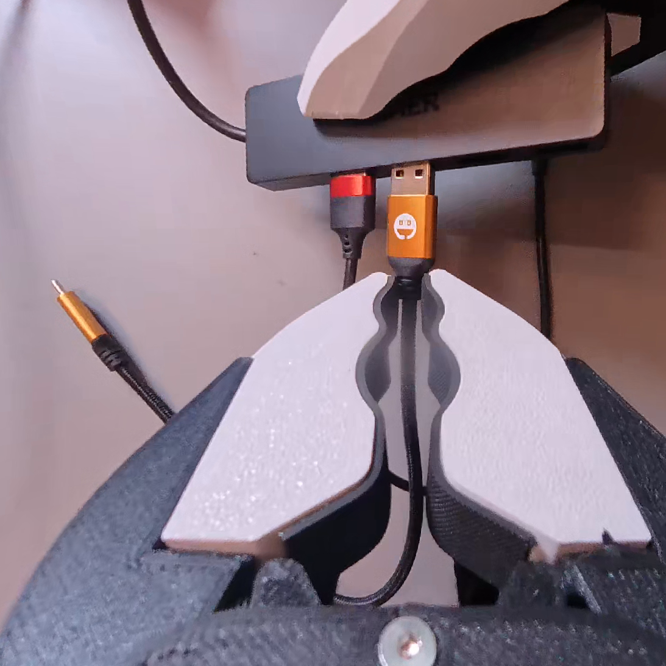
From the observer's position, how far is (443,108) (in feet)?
0.403

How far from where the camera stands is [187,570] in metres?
0.066

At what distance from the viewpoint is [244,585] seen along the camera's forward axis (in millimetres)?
65

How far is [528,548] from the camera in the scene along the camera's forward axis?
62mm

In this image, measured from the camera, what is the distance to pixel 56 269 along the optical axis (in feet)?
0.683

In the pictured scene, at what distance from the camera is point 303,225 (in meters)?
0.190

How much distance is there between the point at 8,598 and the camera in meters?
0.215

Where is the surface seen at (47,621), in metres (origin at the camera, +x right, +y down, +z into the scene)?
(-0.031, 0.032, 0.063)

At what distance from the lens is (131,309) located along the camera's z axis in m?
0.203

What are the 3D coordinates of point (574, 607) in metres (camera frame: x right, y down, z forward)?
(0.031, 0.034, 0.058)

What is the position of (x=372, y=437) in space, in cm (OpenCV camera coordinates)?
(0.8, 1.6, 7.9)

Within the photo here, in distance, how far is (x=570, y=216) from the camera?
0.170 meters
